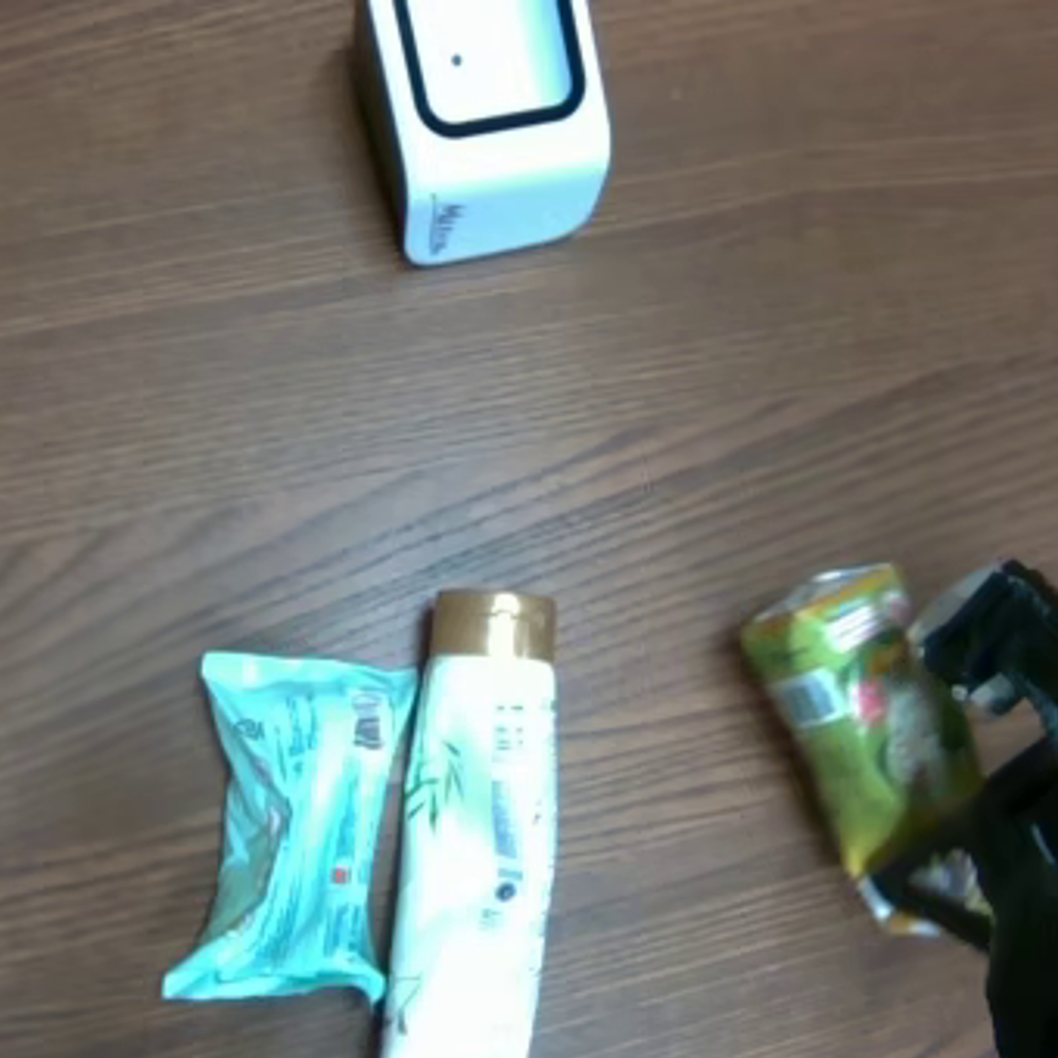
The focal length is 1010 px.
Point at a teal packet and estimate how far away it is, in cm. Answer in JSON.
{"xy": [306, 714], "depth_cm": 38.1}
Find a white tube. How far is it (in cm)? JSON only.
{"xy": [480, 813], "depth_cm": 36.7}
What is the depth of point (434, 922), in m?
0.363
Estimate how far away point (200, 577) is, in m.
0.414
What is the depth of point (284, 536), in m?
0.423
